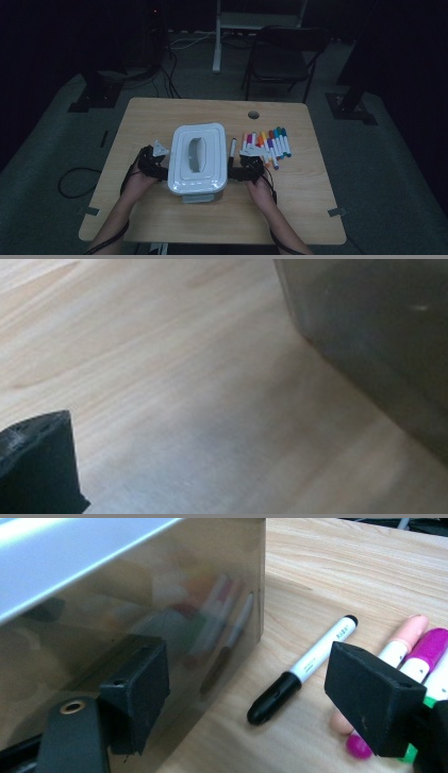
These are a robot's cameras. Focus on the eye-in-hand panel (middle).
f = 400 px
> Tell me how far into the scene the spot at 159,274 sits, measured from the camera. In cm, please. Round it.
The camera is 20 cm from the spot at 159,274.
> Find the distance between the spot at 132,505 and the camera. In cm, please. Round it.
It's 14 cm away.
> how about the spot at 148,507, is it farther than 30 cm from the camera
No.
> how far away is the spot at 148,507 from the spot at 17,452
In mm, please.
I'd say 77 mm.
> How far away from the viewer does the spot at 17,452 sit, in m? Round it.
Somewhere near 0.07 m.
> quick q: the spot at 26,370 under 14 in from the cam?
Yes.
